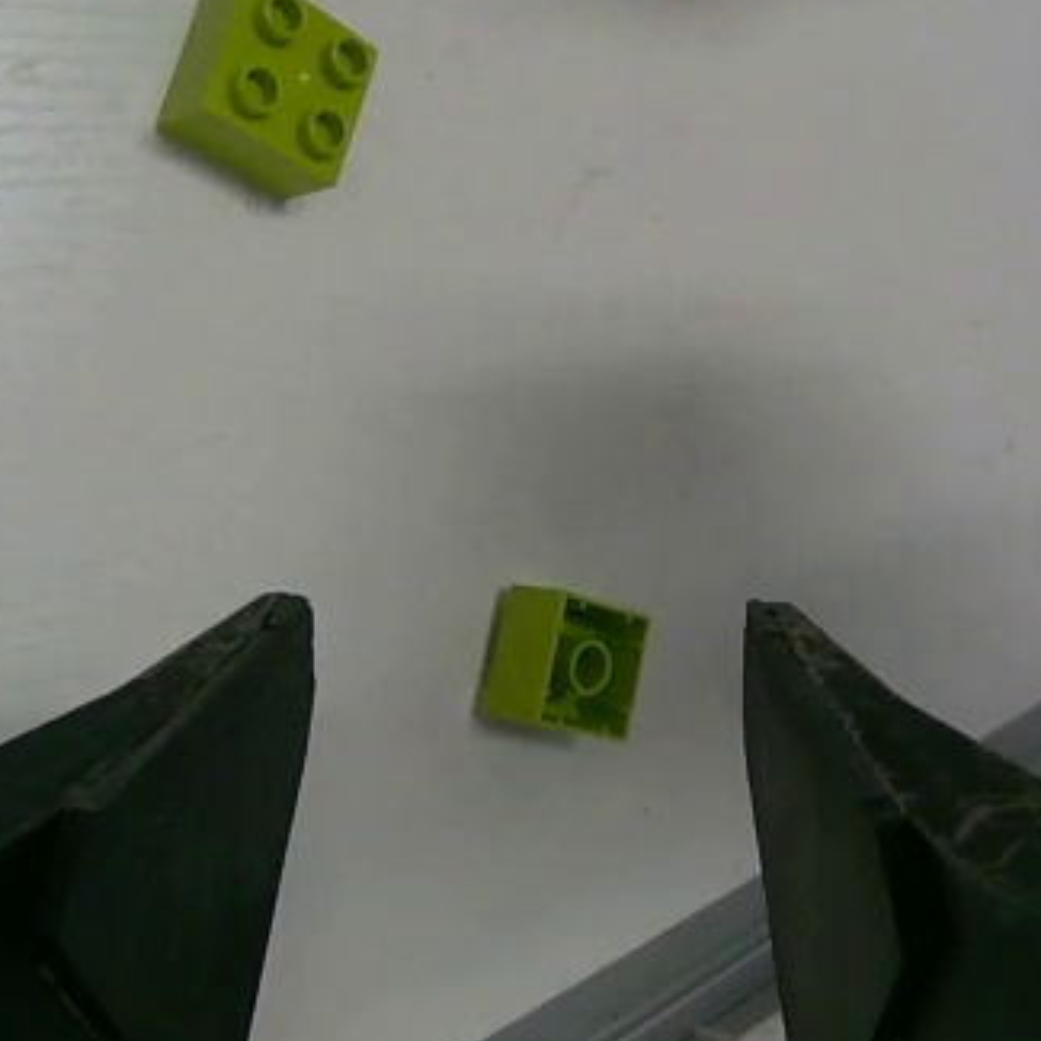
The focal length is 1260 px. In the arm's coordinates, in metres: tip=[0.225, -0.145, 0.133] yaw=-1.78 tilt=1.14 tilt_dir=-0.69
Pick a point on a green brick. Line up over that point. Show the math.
Green brick: at (277, 75)
Spot straight below the gripper: (80, 596)
Offset right in the image ≈ 0.025 m
Offset up in the image ≈ 0.099 m
Image right, in the arm's axes = (cos(yaw), sin(yaw)) = (cos(-1.78), sin(-1.78)) = (-0.208, -0.978)
Image up, in the arm's axes = (-sin(yaw), cos(yaw)) = (0.978, -0.208)
Move = offset right * image right + offset up * image up = 0.025 * (-0.208, -0.978) + 0.099 * (0.978, -0.208) = (0.092, -0.045) m
Goal = tip + move = (0.225, -0.145) + (0.092, -0.045) = (0.317, -0.190) m
Distance to move = sqrt(0.092^2 + (-0.045)^2) = 0.102 m
Already lined up (within 0.02 m)? 0.102 >= 0.02, so no
